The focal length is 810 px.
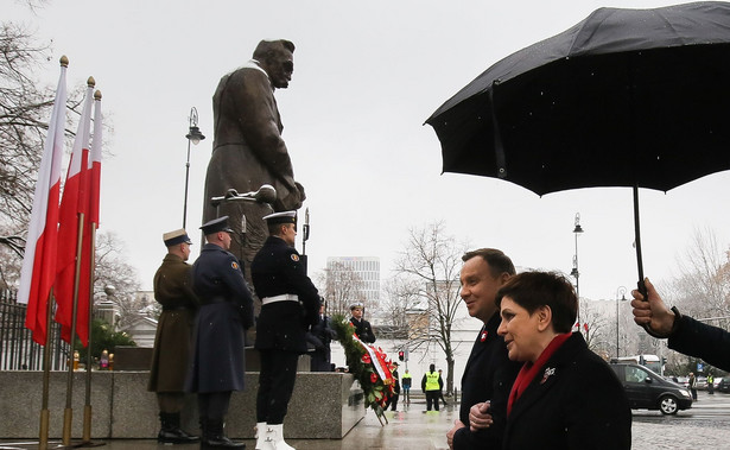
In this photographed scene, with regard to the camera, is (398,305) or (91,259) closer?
(91,259)

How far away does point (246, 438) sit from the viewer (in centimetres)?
809

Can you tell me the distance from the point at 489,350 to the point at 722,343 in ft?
3.24

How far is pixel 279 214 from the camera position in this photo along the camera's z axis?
681 centimetres

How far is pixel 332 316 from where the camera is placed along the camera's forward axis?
10.6 metres

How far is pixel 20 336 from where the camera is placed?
469 inches

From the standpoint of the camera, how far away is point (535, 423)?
2771 mm

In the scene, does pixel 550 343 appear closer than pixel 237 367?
Yes

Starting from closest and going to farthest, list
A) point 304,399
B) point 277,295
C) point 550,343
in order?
point 550,343
point 277,295
point 304,399

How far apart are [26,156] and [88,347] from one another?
16.1 m

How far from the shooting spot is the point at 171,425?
7.72 m

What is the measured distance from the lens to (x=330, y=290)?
239ft

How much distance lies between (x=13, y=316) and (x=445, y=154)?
9045 millimetres

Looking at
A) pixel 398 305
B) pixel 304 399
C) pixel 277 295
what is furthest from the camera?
pixel 398 305

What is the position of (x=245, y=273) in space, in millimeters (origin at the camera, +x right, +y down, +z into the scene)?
(-1409, 572, 9516)

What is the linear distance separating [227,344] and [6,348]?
6.30 metres

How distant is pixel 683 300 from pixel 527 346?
81474 mm

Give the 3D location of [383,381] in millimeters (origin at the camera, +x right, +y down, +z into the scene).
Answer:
(245, 2023, 10453)

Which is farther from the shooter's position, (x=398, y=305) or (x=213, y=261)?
(x=398, y=305)

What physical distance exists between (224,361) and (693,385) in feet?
153

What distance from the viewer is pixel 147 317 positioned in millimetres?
64188

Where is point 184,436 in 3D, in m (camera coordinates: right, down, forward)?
(-1.72, 2.01, 7.70)

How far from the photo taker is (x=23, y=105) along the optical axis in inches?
853
